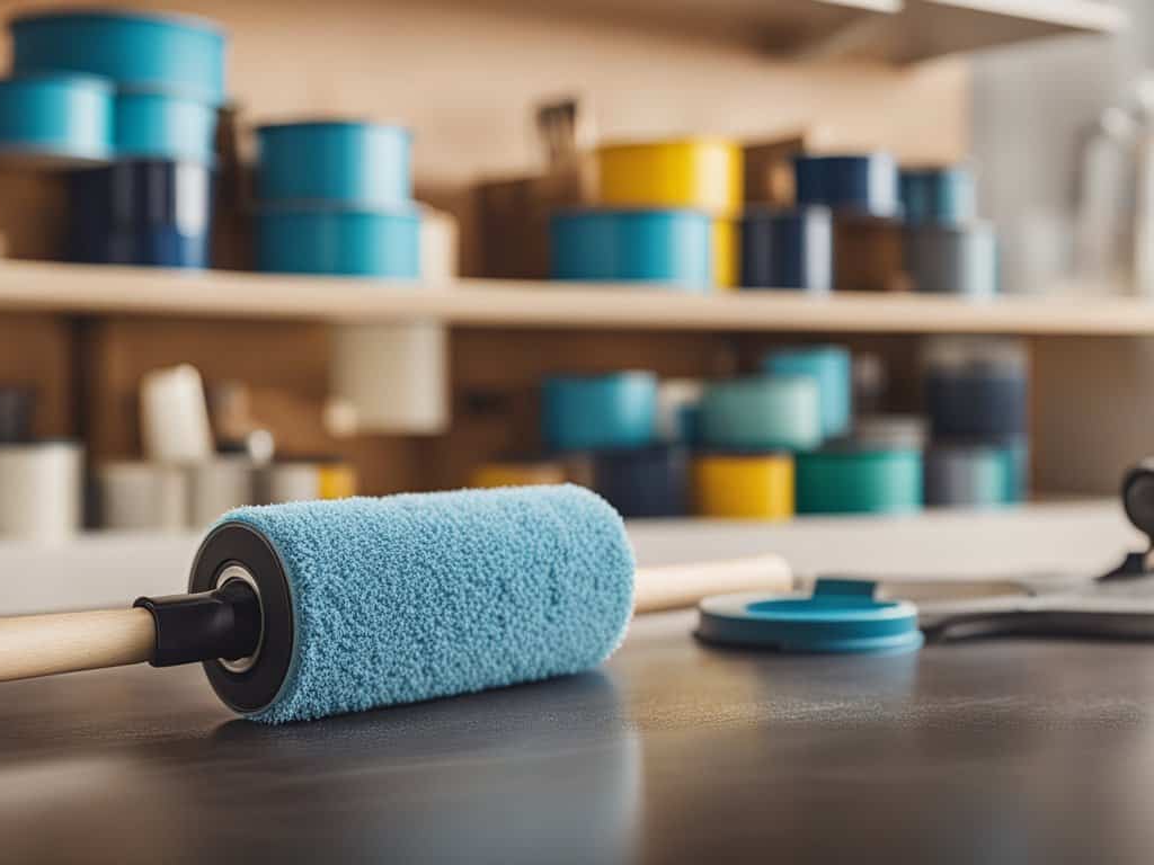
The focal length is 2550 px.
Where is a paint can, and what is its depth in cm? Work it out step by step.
Pixel: (631, 247)
Edges: (550, 241), (710, 251)
Size in the image = sqrt((710 - 550)^2 + (251 - 241)^2) = 160 px
Actual size: about 11.2 cm
Distance from the camera = focal length * actual size / size in the image = 2550 * 11.2 / 160 = 178.5 cm
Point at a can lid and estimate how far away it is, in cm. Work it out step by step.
Pixel: (811, 620)
Edges: (700, 620), (916, 622)
Size in the image = sqrt((916 - 700)^2 + (622 - 620)^2) = 216 px
Actual size: about 7.9 cm
Distance from the camera = focal length * actual size / size in the image = 2550 * 7.9 / 216 = 93.3 cm
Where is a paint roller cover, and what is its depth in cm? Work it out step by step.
Pixel: (444, 594)
Edges: (292, 613), (631, 570)
Size in the image = sqrt((631 - 292)^2 + (613 - 570)^2) = 342 px
Actual size: about 11.2 cm
Distance from the camera = focal length * actual size / size in the image = 2550 * 11.2 / 342 = 83.5 cm
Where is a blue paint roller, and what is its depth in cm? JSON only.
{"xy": [303, 614], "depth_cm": 80.3}
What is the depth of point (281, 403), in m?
1.828
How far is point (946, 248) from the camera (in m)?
1.953
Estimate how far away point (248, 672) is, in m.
0.823
